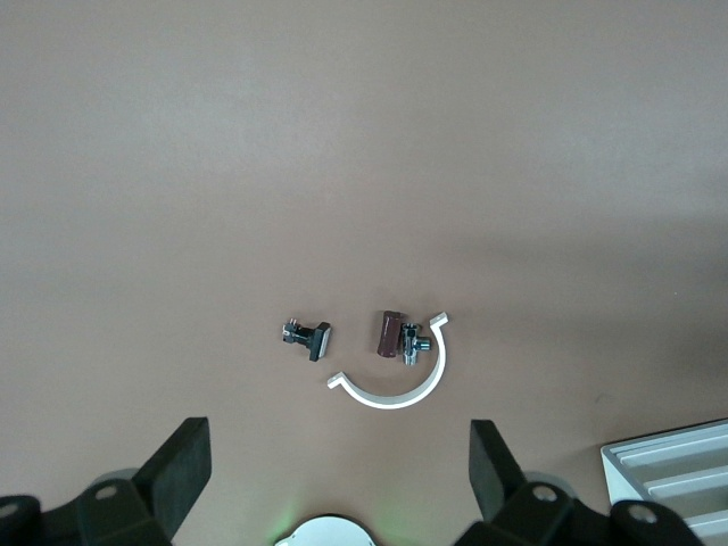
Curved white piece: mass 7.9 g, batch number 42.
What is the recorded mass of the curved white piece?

The recorded mass of the curved white piece is 7.9 g.

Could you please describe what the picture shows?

The picture shows a curved white piece, a dark brown piece and two small dark fittings on a plain greyish-beige surface, with black gripper parts at the bottom and part of a pale ridged or slotted object at the lower right.

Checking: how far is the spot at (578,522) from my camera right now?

9.9 centimetres.

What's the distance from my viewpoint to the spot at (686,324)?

62.5 centimetres.

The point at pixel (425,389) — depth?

64.0 centimetres.

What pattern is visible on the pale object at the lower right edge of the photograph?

Parallel bars or ridges

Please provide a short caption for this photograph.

Small parts on a plain surface

